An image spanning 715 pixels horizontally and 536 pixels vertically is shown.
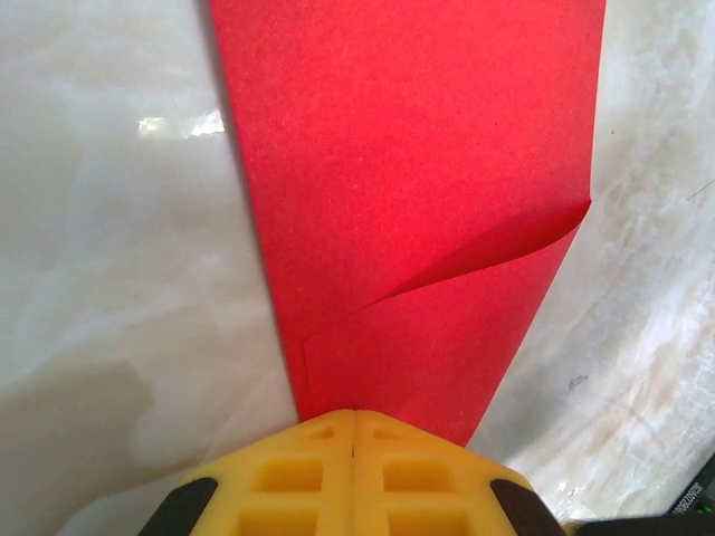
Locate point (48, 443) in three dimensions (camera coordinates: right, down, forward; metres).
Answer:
(-0.042, 0.024, 0.061)

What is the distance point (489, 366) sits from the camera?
0.390ft

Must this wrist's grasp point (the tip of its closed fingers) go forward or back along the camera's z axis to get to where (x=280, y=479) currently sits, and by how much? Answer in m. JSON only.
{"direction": "back", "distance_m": 0.021}

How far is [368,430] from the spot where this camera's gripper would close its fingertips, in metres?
0.015

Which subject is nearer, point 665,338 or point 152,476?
point 152,476

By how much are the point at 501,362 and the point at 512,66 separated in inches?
2.96

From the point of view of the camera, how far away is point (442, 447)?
74mm

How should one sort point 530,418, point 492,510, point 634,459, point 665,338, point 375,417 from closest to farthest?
point 492,510 < point 375,417 < point 530,418 < point 665,338 < point 634,459

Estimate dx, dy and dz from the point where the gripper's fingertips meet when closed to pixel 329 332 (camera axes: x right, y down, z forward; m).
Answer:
(-0.005, -0.023, -0.012)

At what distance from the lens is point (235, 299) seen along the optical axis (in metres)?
0.070

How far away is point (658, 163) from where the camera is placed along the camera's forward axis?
14.4 cm

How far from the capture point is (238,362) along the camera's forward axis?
7.4cm

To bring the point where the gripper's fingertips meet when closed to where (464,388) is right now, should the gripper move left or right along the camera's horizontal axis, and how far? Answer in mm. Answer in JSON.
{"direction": "right", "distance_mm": 29}

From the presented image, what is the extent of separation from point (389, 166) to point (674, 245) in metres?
0.157

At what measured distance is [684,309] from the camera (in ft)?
0.685

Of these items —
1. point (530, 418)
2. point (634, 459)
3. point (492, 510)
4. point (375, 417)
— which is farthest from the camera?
point (634, 459)

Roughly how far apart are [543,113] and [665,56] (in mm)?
59

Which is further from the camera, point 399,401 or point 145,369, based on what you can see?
point 399,401

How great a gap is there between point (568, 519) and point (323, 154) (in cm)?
21.5

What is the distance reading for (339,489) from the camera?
0.061 metres

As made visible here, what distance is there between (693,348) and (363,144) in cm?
25.7

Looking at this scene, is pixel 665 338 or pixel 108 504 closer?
pixel 108 504

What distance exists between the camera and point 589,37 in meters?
0.102

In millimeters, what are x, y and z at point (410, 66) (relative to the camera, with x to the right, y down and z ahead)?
(10, -35, 75)

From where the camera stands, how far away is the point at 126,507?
0.070m

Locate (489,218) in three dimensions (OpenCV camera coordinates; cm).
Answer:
(3.2, -1.2, 10.0)

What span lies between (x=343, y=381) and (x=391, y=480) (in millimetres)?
21
